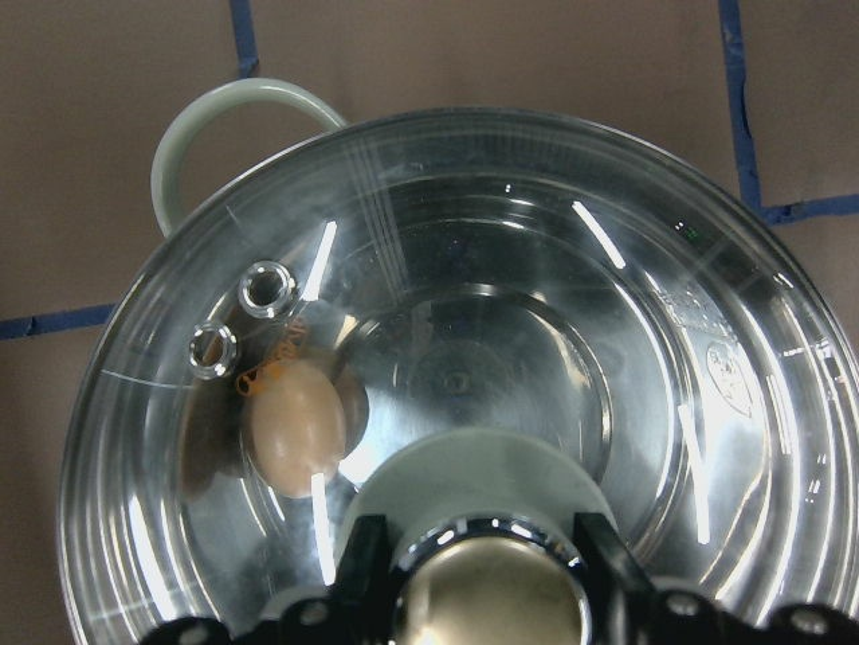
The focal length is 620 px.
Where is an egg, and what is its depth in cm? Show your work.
Position in the image: (297, 417)
Endpoints: (262, 388), (334, 474)
Size in pixels = sqrt((334 - 262)^2 + (474 - 388)^2) = 112 px
True size ≈ 4.7 cm
Depth = focal length * true size / size in pixels = 620 * 4.7 / 112 = 26.0 cm
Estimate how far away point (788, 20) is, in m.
0.306
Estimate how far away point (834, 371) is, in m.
0.184
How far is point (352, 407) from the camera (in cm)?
26.9
